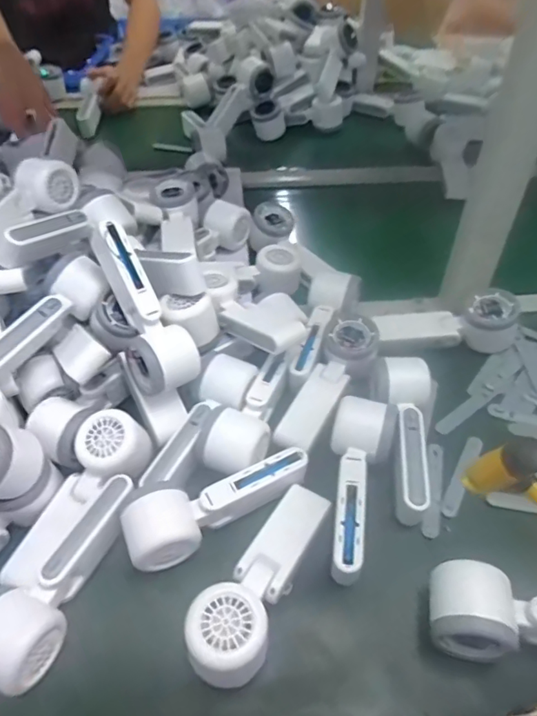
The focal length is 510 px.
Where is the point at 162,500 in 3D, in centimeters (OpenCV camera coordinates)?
(-8.7, 11.7, 41.6)

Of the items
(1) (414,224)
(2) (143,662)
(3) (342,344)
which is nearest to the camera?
(2) (143,662)

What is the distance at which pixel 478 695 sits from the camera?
1.213ft

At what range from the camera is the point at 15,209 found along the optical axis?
541mm

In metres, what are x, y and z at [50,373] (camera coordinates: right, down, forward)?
(-0.217, 0.016, 0.504)

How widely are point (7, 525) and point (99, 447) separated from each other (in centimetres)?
10.0

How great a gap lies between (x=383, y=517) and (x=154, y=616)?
210 mm

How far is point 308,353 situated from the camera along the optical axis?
0.531 m

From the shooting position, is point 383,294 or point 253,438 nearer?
point 253,438

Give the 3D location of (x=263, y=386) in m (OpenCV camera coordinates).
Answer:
(-0.005, 0.028, 0.505)

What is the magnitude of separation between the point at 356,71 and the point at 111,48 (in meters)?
0.647

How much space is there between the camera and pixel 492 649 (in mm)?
355

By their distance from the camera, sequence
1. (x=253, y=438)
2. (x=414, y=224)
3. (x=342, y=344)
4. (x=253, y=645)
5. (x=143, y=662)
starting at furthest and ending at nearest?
(x=414, y=224) > (x=342, y=344) > (x=253, y=438) > (x=143, y=662) > (x=253, y=645)

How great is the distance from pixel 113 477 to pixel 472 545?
0.316m

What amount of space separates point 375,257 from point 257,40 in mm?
489

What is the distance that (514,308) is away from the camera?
0.557 m

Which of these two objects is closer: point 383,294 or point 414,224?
point 414,224

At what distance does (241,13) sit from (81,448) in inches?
39.31

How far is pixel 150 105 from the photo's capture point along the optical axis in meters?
1.051

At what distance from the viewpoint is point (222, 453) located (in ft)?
1.498

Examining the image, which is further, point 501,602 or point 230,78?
point 230,78

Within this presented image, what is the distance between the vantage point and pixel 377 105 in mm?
1016

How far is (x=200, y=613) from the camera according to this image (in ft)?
1.171
